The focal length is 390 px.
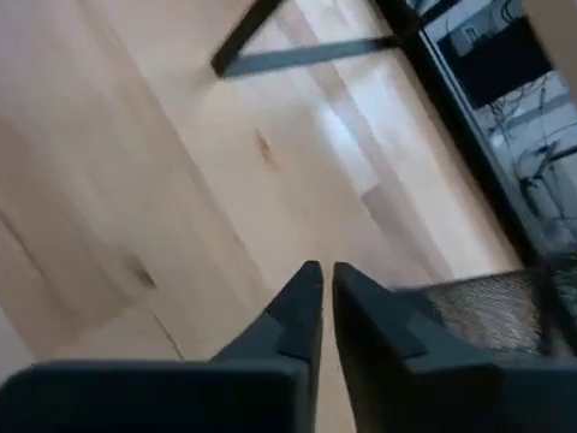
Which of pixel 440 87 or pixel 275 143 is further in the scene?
pixel 440 87

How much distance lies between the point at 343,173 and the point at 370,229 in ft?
0.129

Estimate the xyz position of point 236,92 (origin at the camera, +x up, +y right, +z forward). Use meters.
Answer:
(0.069, -0.029, 0.217)

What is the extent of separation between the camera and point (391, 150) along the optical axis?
28.5 centimetres

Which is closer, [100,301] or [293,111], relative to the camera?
[100,301]

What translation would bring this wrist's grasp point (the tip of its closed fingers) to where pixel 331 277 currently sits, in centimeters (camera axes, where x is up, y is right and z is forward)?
(-1.5, 1.0, 10.4)

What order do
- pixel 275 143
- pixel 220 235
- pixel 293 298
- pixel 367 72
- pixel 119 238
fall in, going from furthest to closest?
pixel 367 72 → pixel 275 143 → pixel 220 235 → pixel 119 238 → pixel 293 298

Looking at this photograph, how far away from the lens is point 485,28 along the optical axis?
2125mm

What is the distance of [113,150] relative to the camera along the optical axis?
0.552 ft

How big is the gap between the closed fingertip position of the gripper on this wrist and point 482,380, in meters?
0.074

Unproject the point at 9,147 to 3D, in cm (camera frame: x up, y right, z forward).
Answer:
(2.5, -10.3, 14.6)

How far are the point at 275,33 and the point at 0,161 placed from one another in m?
0.174

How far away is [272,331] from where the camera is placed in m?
0.067

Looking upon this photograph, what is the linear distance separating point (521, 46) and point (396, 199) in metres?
2.195

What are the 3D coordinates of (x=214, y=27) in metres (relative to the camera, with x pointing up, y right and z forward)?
(0.107, -0.042, 0.222)

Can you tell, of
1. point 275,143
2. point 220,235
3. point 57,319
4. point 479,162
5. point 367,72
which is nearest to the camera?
point 57,319

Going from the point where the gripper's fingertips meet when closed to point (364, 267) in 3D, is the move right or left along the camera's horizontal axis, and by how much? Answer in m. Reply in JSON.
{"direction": "right", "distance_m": 0.032}

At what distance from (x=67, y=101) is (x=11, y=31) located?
0.110ft

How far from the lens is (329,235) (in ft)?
0.740

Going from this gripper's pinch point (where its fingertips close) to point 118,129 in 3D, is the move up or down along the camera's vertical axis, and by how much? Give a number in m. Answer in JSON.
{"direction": "up", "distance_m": 0.056}

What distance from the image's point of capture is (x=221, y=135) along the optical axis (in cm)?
20.3

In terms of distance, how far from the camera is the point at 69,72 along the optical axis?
0.167 m

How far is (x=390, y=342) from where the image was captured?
63 mm

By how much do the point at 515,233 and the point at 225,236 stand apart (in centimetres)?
28.6

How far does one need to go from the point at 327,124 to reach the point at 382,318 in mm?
198

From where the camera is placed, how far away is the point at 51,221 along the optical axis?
0.147 meters

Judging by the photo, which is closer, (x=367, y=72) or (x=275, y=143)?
(x=275, y=143)
